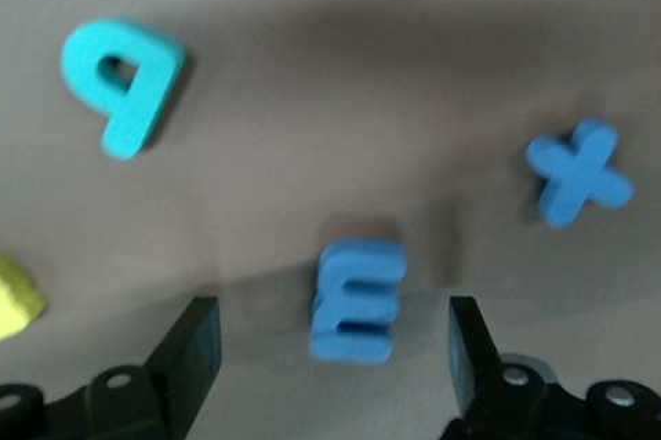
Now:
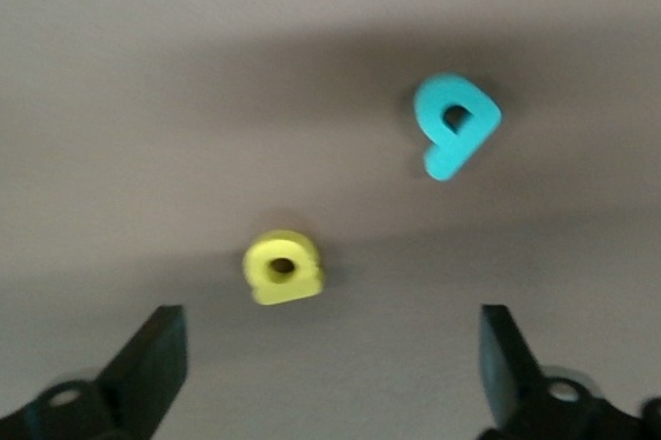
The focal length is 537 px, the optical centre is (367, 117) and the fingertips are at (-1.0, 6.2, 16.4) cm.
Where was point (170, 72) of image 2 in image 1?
out of view
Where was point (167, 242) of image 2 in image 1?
out of view
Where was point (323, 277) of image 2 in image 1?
[37, 304]
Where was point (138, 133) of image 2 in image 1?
out of view
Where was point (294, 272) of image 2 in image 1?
out of view
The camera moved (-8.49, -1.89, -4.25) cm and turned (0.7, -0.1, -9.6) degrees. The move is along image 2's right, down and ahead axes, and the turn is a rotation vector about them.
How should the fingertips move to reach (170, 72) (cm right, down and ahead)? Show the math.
In image 1: out of view, so can't triangulate
Depth by eye ≈ 17.3 cm
Right of the camera = (x - centre x) · depth / focal length = (170 - 367) · 17.3 / 537 = -6.3 cm
Down from the camera = (y - centre y) · depth / focal length = (72 - 117) · 17.3 / 537 = -1.4 cm
Offset = (right, down, depth) - fingertips = (-6.3, -1.4, 17.3) - (-1.0, 6.2, 16.4) = (-5.3, -7.6, 0.9) cm
Would closing now pinch that exact spot? no
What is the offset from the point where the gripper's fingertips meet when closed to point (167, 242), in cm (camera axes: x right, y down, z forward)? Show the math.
In image 1: out of view, so can't triangulate
Depth by eye ≈ 18.9 cm
Right of the camera = (x - centre x) · depth / focal length = (167 - 367) · 18.9 / 537 = -7.0 cm
Down from the camera = (y - centre y) · depth / focal length = (242 - 117) · 18.9 / 537 = 4.4 cm
Offset = (right, down, depth) - fingertips = (-7.0, 4.4, 18.9) - (-1.0, 6.2, 16.4) = (-6.0, -1.8, 2.5) cm
Would closing now pinch that exact spot? no
